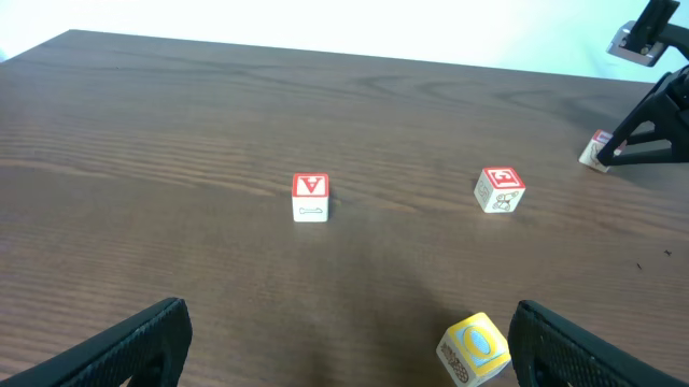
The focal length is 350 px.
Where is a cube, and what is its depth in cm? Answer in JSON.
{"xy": [309, 184], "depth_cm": 29.8}
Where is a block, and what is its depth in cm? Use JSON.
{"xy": [472, 349], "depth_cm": 20.2}
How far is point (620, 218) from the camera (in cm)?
33.2
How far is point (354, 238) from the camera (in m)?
0.297
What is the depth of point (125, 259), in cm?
26.8
